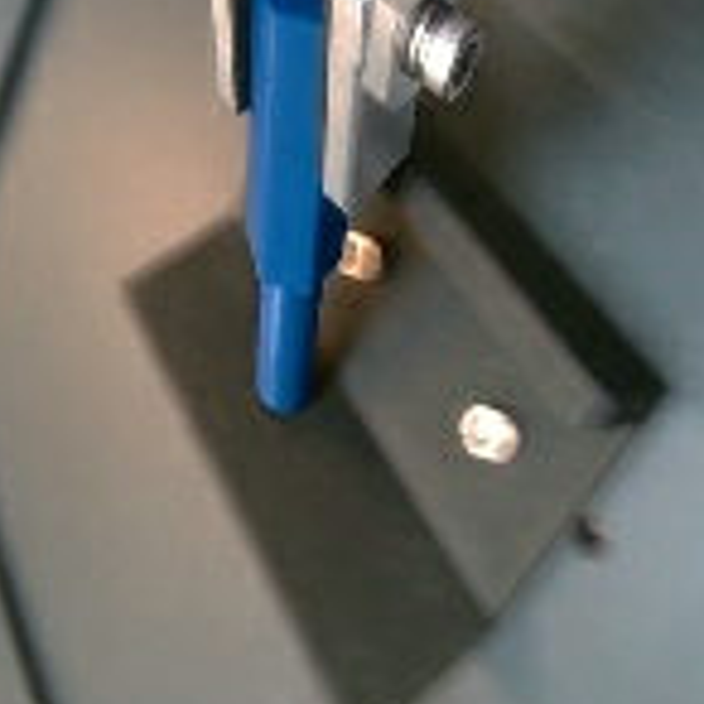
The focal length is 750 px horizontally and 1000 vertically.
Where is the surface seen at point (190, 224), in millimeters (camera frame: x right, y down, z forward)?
(-57, -34, 259)

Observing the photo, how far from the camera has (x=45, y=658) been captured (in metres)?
0.306

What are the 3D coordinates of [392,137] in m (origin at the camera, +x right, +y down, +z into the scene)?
(0.007, -0.029, 0.132)

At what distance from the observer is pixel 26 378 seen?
0.318m

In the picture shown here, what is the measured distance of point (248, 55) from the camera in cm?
14.1

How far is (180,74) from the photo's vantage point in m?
0.263

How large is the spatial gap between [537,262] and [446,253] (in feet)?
0.102

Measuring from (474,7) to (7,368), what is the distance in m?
0.241

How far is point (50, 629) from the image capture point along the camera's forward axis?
305mm

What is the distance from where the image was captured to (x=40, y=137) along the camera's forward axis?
1.031 ft

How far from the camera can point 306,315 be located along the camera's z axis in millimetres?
187

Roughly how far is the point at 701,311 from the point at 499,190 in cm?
5.1

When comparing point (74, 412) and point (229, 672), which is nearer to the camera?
point (229, 672)

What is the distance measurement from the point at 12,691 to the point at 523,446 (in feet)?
0.753

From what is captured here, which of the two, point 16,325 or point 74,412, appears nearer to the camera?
point 74,412

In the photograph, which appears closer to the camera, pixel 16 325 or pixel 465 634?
pixel 465 634

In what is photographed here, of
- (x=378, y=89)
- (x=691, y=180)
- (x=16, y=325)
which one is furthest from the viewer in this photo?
(x=16, y=325)

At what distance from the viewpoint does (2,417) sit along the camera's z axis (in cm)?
32.9

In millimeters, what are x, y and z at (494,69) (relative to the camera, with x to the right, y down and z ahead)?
(36, -55, 195)

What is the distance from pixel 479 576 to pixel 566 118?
0.086 meters

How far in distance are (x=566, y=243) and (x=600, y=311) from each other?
16mm

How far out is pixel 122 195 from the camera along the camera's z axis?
0.282 metres

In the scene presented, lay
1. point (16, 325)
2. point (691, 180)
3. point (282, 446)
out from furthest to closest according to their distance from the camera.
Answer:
point (16, 325), point (282, 446), point (691, 180)
